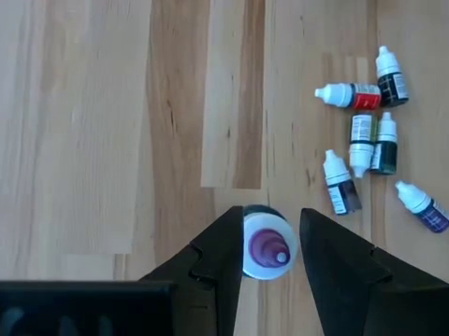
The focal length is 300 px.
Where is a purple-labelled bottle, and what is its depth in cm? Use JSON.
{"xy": [421, 204], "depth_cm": 22.3}
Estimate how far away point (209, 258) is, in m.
0.068
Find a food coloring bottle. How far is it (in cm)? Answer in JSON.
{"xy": [390, 77], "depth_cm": 23.2}
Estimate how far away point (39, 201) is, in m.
0.196
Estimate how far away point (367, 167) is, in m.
0.222
